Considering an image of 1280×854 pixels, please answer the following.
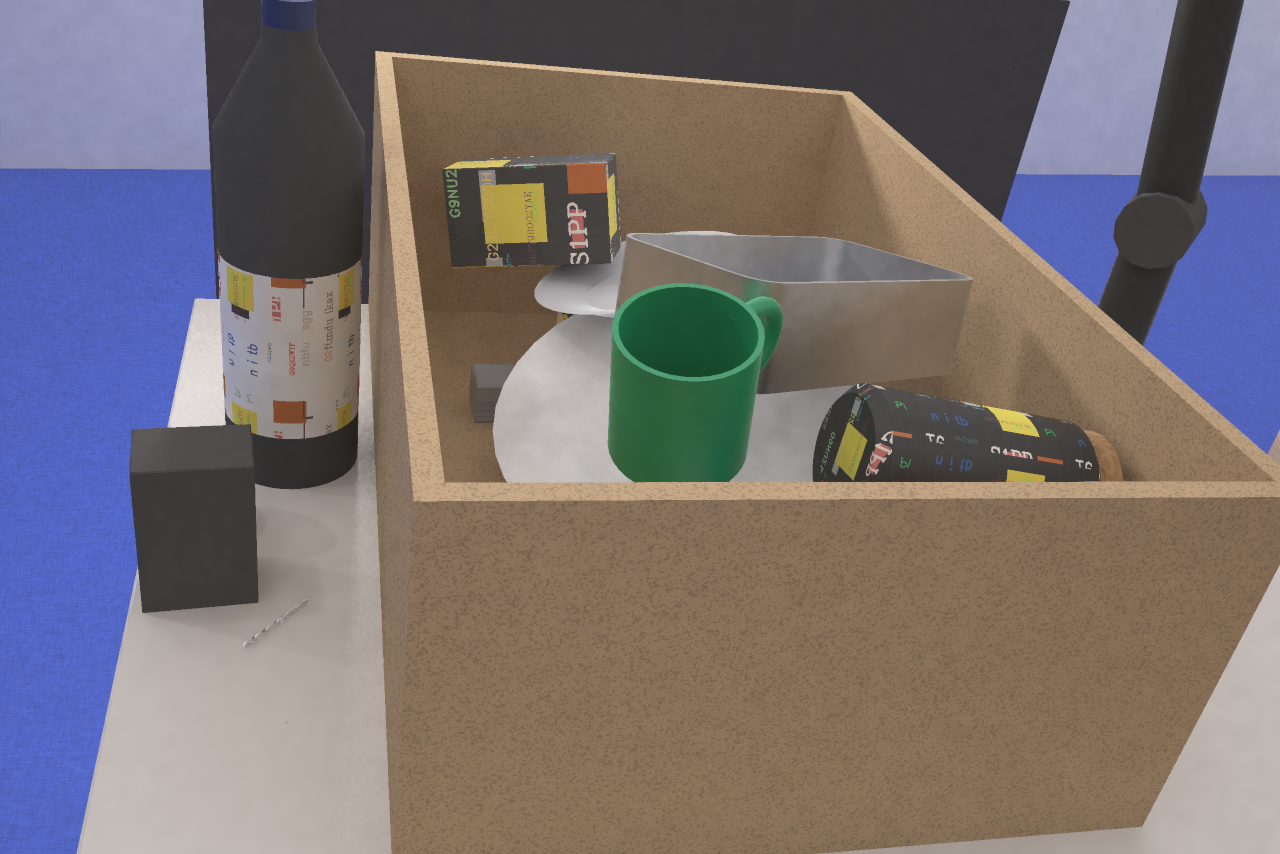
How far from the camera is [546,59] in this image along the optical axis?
49.60 inches

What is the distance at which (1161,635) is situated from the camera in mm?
571

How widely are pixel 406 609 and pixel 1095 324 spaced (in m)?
0.425

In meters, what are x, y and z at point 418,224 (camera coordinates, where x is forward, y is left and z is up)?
(1.005, 0.185, 0.169)

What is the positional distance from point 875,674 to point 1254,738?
1.091 feet

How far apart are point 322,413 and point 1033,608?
0.464 m

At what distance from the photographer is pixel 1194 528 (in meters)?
0.536

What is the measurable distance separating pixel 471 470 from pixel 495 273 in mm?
254

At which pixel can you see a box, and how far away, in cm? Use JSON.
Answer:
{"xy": [194, 516], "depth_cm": 66.1}

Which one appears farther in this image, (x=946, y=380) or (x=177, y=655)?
(x=946, y=380)

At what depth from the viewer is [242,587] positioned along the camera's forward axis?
69.6cm

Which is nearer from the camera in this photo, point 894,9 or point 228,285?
point 228,285

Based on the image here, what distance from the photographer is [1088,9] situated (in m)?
4.303

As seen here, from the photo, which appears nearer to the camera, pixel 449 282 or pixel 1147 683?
pixel 1147 683

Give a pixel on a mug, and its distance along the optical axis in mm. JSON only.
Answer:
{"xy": [680, 409], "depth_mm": 567}

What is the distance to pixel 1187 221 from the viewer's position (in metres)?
0.910

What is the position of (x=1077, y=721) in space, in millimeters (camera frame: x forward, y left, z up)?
(593, -216, -145)

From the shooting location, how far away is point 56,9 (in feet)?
10.302

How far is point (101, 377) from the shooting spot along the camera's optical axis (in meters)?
2.473
